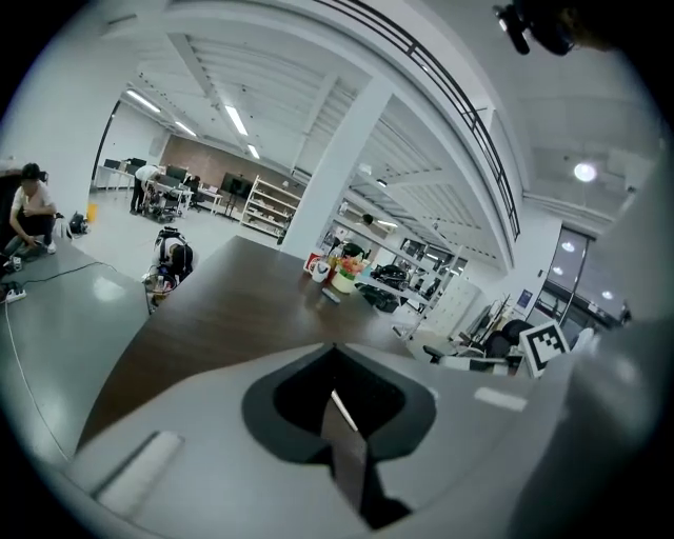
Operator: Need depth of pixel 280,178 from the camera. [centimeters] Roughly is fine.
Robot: 436
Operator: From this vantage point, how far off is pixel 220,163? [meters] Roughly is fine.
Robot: 3.67
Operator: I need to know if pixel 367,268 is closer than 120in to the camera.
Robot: yes
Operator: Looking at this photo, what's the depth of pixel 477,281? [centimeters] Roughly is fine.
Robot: 381
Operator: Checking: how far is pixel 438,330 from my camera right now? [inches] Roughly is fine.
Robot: 161
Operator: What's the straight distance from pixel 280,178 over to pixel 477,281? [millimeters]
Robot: 6740
